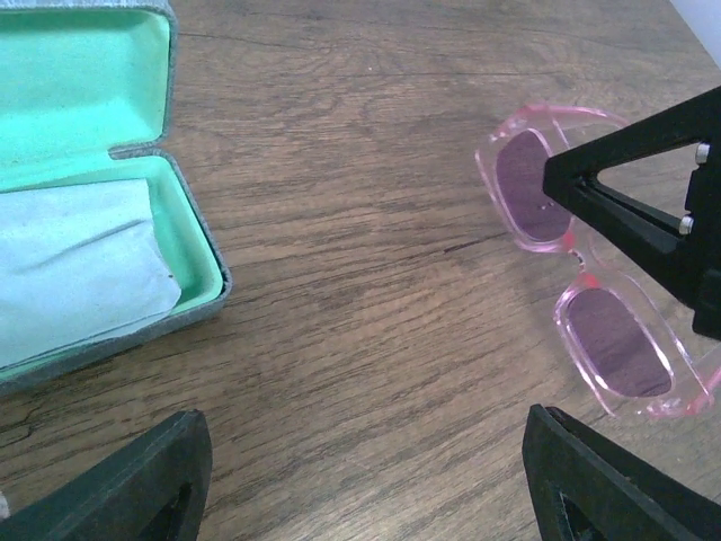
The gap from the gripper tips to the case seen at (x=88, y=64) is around 14.0 cm.
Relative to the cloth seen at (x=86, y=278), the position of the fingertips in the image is lower.
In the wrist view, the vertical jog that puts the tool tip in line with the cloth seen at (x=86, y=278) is 0.9 cm up.
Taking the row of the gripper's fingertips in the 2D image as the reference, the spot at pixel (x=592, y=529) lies below it.
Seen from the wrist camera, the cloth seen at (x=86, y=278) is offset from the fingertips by 9.4 cm to the left.
